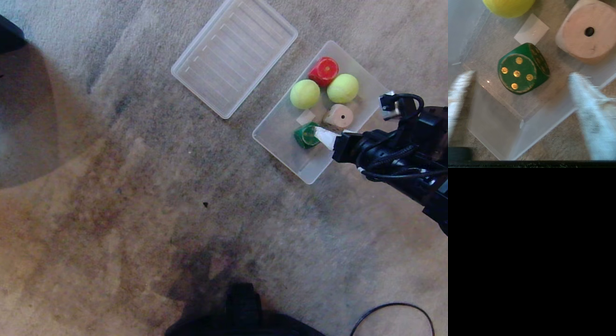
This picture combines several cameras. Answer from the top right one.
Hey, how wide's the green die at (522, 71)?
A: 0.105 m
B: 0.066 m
B
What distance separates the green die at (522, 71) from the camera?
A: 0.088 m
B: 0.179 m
B
